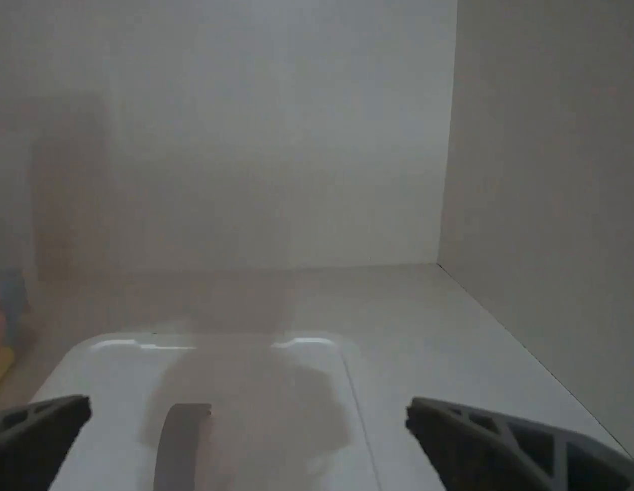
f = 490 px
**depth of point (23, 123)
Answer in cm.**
Roughly 61.2 cm.

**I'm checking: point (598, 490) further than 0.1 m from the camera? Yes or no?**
no

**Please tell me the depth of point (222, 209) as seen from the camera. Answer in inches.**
It's 27.2 in away.

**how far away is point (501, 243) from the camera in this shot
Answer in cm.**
Approximately 57.5 cm.

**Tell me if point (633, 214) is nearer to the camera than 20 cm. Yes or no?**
no

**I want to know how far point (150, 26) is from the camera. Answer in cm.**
Somewhere near 59.8 cm.

